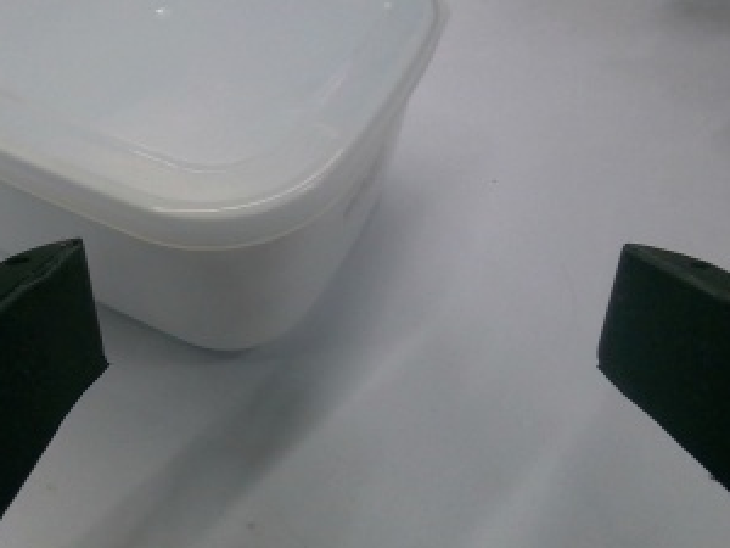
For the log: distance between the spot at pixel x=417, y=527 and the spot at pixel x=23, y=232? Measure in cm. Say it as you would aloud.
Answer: Thirteen centimetres.
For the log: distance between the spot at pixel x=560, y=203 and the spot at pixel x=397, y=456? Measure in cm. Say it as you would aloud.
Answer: Twelve centimetres.
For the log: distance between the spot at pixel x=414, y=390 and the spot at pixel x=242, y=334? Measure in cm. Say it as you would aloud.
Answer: Five centimetres.
